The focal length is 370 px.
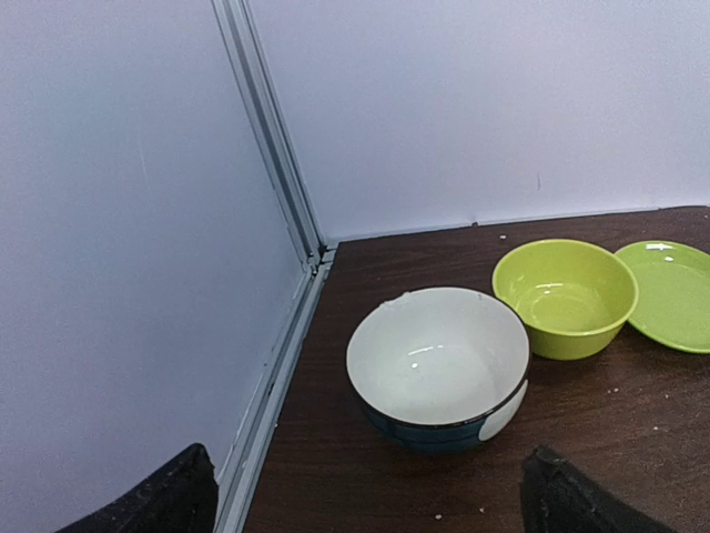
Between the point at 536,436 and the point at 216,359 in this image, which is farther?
the point at 216,359

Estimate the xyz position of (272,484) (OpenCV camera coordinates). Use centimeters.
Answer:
(-6.3, 14.2, 22.5)

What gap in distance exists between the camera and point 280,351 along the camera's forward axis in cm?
35.7

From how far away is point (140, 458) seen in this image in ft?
0.634

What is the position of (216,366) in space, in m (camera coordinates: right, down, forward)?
(-0.126, 0.076, 0.296)

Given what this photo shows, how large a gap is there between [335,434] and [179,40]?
0.371 metres

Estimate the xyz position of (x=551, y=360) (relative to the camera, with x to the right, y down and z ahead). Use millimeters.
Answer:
(144, 63, 257)

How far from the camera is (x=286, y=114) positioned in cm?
43.0

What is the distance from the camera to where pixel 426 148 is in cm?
43.0

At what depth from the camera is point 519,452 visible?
20.6 cm

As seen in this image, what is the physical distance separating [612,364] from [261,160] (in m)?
0.428

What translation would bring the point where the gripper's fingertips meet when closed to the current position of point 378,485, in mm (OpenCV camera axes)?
(8, 79, 118)

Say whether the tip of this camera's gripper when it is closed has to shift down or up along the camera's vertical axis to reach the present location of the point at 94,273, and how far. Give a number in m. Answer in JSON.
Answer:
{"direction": "up", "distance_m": 0.055}

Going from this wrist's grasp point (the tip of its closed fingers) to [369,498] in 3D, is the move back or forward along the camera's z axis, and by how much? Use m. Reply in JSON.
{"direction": "forward", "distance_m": 0.113}

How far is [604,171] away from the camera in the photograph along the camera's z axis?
0.398 metres

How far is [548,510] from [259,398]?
0.930ft

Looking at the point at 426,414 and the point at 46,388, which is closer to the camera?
the point at 46,388

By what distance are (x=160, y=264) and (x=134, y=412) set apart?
10.9cm

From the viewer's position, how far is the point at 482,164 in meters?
0.430

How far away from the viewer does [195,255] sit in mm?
294

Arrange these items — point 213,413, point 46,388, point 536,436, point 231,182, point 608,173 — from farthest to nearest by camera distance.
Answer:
point 608,173, point 231,182, point 213,413, point 536,436, point 46,388

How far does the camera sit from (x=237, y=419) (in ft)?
0.984

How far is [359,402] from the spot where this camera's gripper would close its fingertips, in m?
0.109

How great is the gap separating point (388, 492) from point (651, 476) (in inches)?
6.63

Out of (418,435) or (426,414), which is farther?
(426,414)

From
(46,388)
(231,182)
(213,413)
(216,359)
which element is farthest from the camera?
(231,182)

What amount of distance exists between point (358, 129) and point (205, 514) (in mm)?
425
